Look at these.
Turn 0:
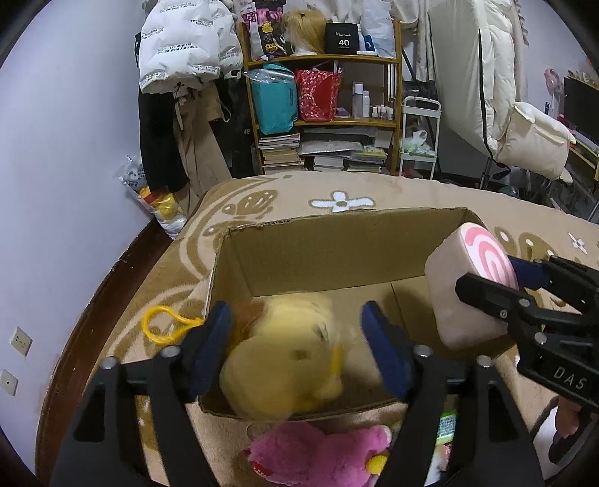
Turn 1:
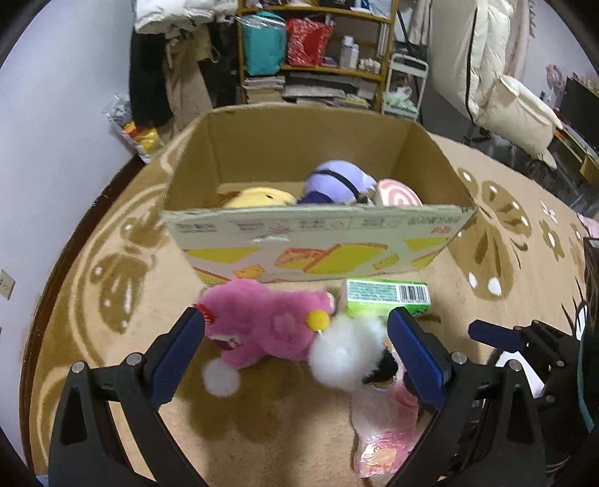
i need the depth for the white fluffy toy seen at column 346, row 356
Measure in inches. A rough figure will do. 5
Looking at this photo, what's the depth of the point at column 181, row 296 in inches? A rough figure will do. 8
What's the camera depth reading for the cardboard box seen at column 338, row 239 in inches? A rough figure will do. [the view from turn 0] 8
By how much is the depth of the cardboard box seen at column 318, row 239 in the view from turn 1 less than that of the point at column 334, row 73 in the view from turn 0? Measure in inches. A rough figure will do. 25
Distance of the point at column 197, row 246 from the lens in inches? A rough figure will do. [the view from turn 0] 15
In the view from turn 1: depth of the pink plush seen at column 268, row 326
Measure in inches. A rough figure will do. 6
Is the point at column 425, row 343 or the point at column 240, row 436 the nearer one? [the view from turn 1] point at column 425, row 343
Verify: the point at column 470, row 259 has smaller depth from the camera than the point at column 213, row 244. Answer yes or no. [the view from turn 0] yes
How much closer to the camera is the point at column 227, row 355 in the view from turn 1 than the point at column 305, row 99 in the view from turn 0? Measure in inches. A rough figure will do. 28
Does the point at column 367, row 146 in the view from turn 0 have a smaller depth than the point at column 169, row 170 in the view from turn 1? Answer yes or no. no
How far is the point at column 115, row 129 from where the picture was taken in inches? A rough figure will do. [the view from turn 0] 28
